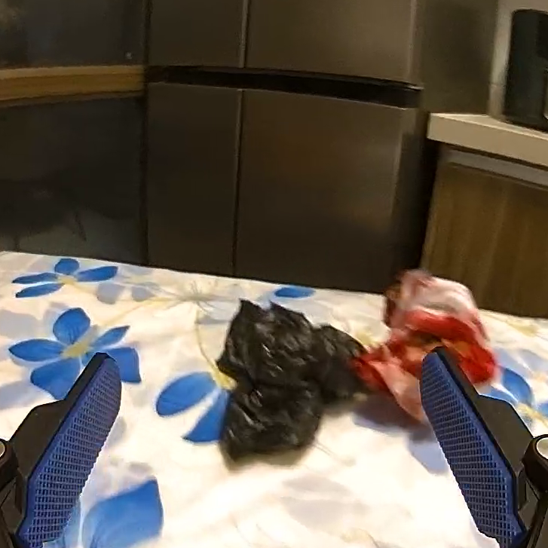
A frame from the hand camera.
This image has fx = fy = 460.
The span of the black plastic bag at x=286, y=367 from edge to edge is 70 millimeters.
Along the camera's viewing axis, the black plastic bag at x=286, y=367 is 243 millimeters out.
